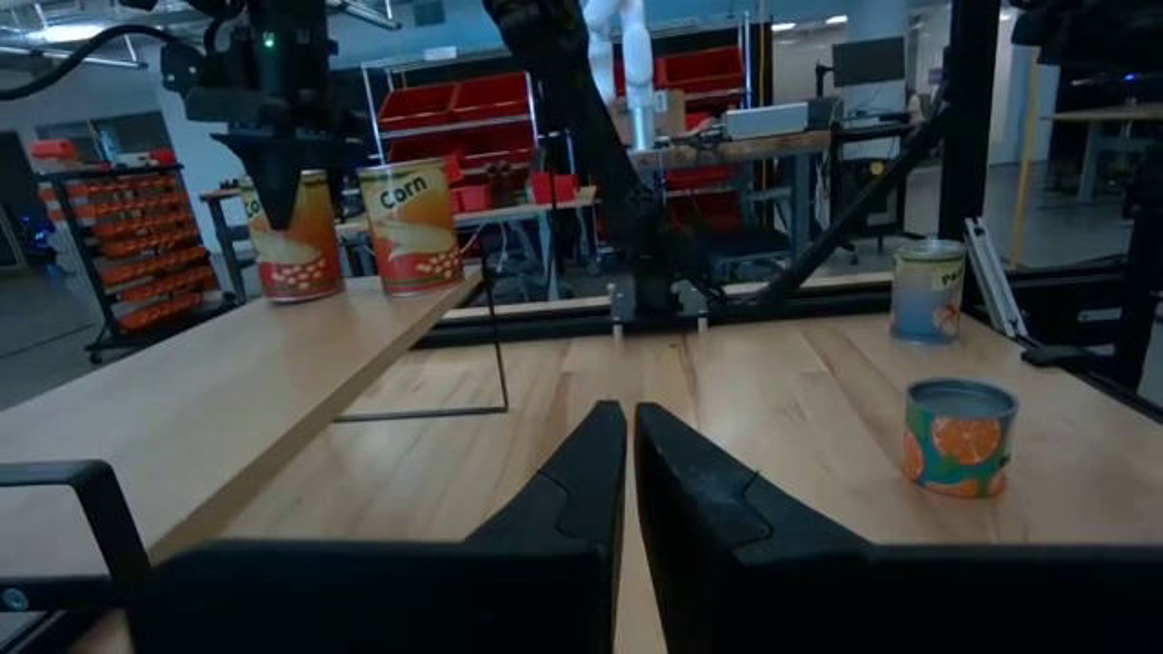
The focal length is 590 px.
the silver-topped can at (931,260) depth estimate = 60.3 cm
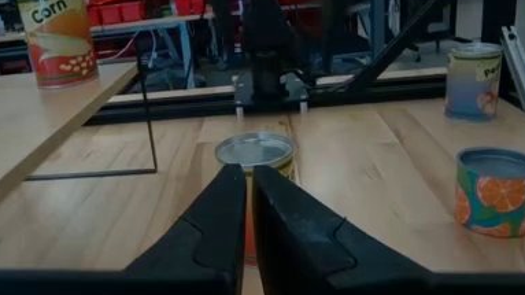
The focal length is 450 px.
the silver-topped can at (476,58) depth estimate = 60.3 cm
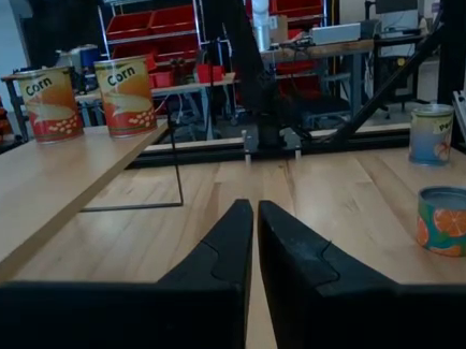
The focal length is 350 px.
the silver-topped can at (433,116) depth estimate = 60.3 cm
